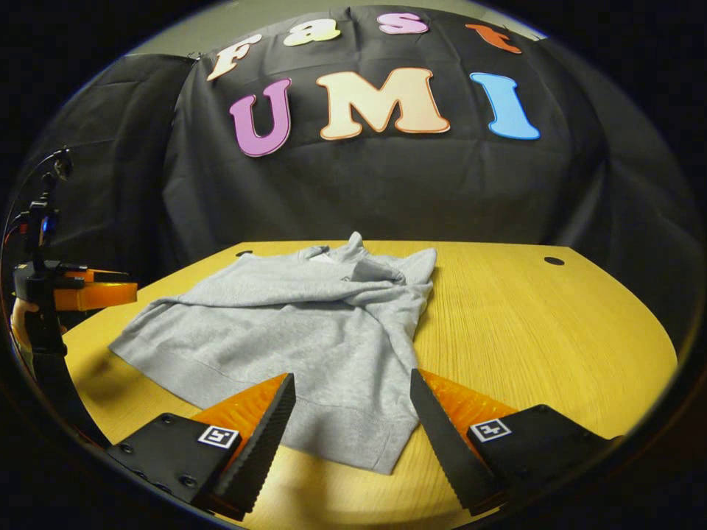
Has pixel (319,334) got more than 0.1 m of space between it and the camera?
Yes.
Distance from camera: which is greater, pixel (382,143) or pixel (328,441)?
Pixel (382,143), I'd say.
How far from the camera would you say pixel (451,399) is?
0.096 m.
